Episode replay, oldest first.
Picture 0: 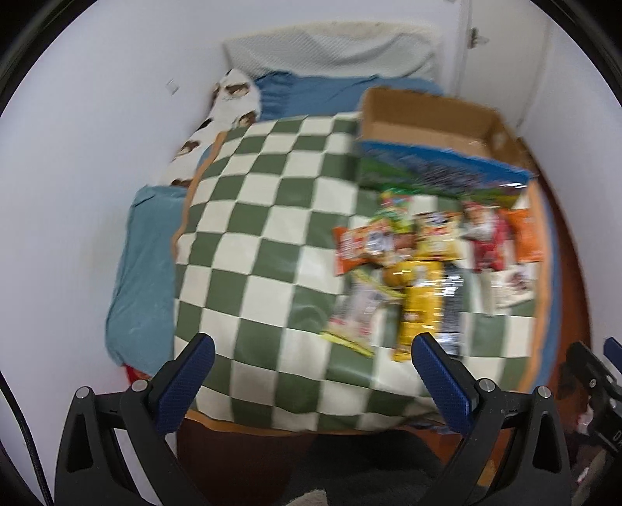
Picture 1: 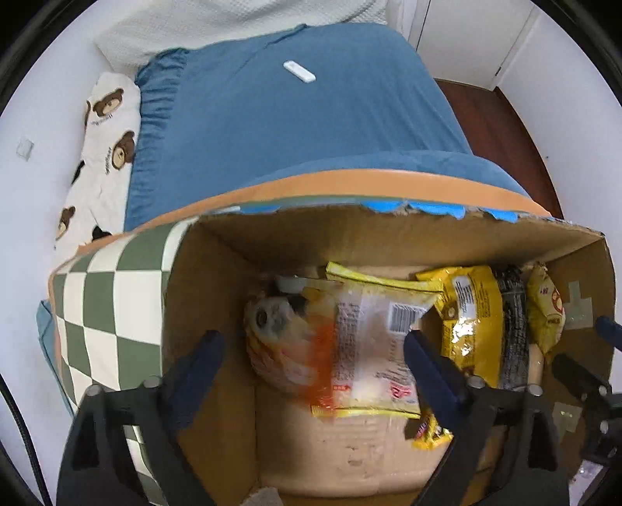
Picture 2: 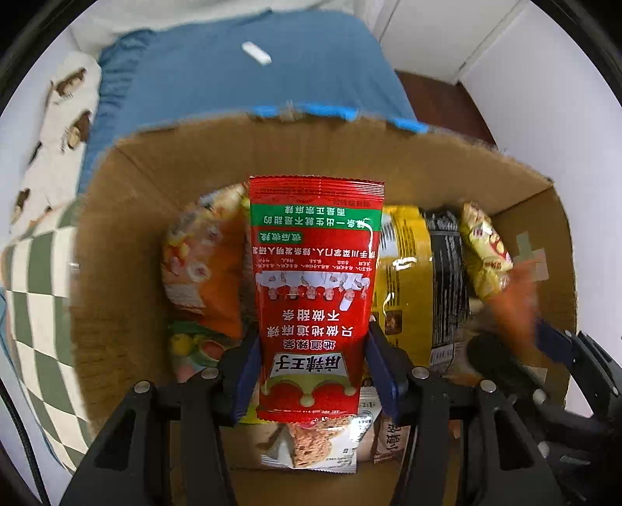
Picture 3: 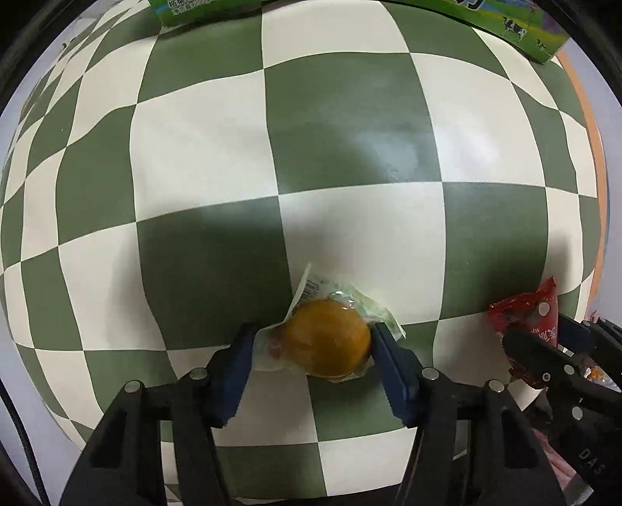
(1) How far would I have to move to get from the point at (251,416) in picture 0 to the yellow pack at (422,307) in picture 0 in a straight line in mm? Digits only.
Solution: 251
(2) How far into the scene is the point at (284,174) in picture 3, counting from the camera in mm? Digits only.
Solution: 97
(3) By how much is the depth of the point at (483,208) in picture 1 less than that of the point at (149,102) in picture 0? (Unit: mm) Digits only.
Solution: 654
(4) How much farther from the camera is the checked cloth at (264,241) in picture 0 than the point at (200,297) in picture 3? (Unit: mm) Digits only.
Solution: 237
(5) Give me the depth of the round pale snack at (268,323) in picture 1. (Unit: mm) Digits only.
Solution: 150
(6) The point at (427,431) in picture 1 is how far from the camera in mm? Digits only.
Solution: 146
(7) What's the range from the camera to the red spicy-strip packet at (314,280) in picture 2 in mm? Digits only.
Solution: 95
